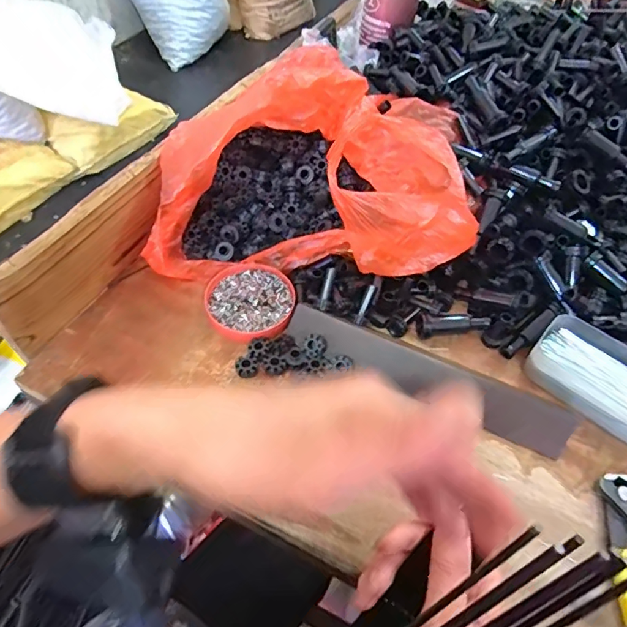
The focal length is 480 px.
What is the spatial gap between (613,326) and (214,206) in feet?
1.262

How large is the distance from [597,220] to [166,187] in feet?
1.396

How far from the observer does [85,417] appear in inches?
7.71

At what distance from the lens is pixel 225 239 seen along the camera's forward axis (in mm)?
462

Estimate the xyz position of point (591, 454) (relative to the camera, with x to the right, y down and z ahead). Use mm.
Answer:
(223, 113, 384)

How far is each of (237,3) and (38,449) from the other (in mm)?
2680

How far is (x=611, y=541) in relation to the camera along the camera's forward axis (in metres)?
0.344

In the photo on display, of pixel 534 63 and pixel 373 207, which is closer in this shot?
pixel 373 207

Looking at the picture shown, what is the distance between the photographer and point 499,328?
427 millimetres

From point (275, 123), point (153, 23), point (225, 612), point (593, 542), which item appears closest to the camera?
point (593, 542)

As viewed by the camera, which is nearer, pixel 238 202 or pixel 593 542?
pixel 593 542

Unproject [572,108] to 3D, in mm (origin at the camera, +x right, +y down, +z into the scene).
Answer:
(268, -211, 494)

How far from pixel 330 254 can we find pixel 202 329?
0.138 m

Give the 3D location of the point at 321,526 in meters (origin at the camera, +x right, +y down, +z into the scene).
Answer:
(0.005, 0.150, 0.336)

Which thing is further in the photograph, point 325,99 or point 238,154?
point 238,154

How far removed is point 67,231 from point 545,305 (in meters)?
0.418

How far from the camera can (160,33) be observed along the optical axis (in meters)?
2.164

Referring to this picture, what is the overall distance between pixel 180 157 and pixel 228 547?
0.364 metres

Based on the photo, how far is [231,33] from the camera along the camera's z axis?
241.4 cm

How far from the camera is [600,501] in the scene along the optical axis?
36.0 cm

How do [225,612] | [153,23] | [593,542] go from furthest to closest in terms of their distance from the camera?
[153,23], [225,612], [593,542]

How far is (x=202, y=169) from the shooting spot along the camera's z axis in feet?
1.416

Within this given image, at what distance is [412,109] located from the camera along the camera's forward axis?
18.96 inches
